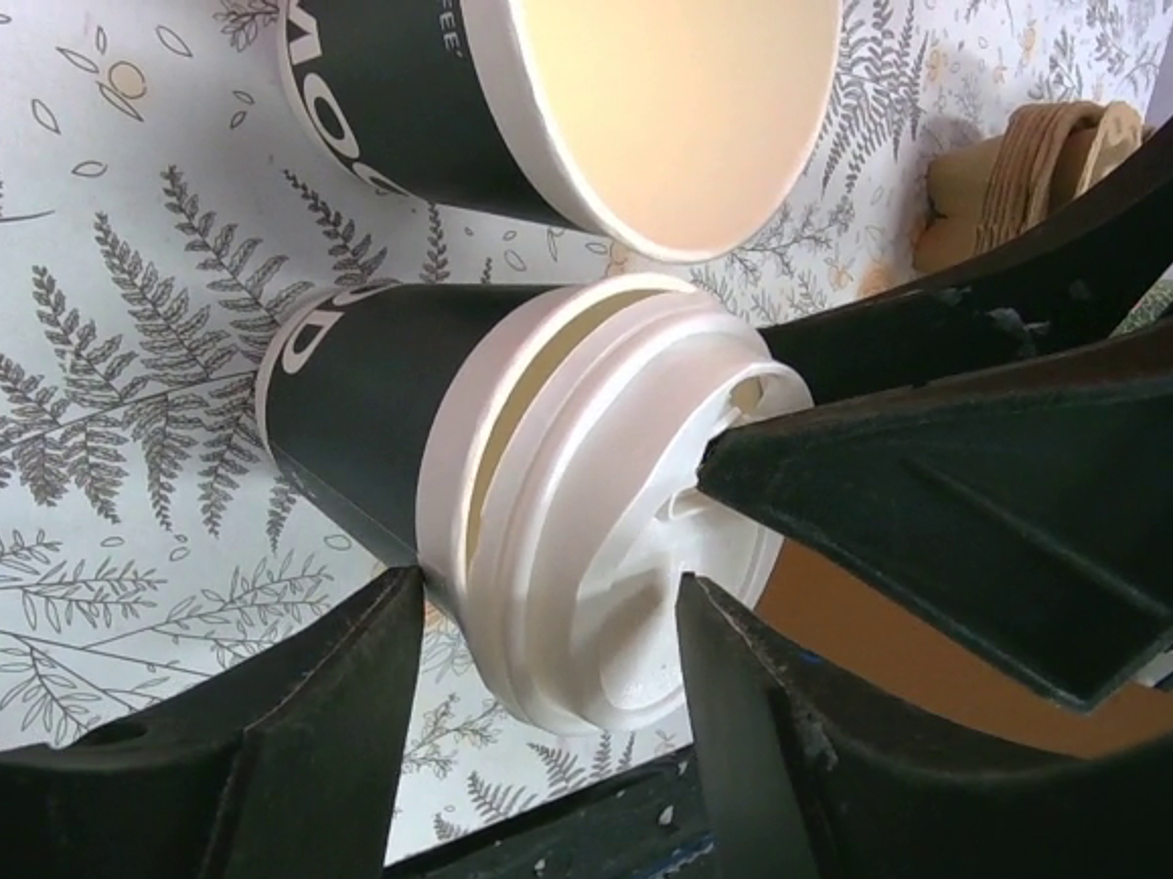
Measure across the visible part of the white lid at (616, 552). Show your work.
Real span: about 8.3 cm
Opposite edges: (532, 722), (734, 318)
Span in the image = sqrt((734 - 532)^2 + (722 - 318)^2) = 452 px
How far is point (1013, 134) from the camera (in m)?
0.373
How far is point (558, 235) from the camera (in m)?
0.267
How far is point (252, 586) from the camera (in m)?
0.226
